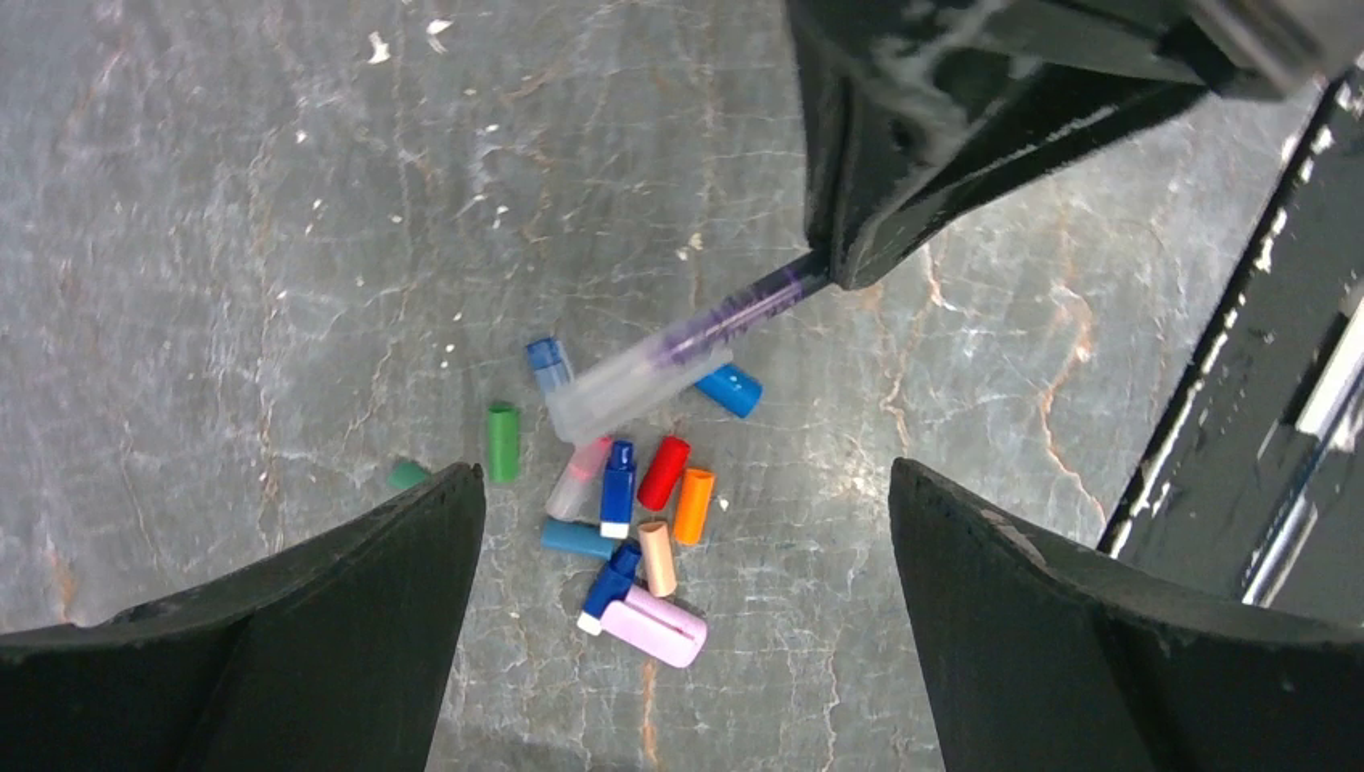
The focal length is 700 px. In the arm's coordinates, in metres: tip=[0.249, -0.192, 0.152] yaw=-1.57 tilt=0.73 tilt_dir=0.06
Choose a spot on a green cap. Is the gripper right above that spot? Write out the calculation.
Green cap: pixel (504, 418)
Where the gripper would land: (703, 384)
Offset right in the picture ≈ -0.082 m
Offset up in the picture ≈ -0.015 m
Picture right, in the arm's axes = (cos(yaw), sin(yaw)) = (cos(-1.57), sin(-1.57)) = (0.001, -1.000)
Picture up, in the arm's axes = (-sin(yaw), cos(yaw)) = (1.000, 0.001)
Move = offset right × picture right + offset up × picture up = -0.082 × (0.001, -1.000) + (-0.015) × (1.000, 0.001) = (-0.015, 0.082) m
New position = tip + move = (0.249, -0.192) + (-0.015, 0.082) = (0.234, -0.110) m
Length of the move = √((-0.015)² + 0.082²) = 0.083 m
Lined up (within 0.02 m)? 0.083 ≥ 0.02, so no
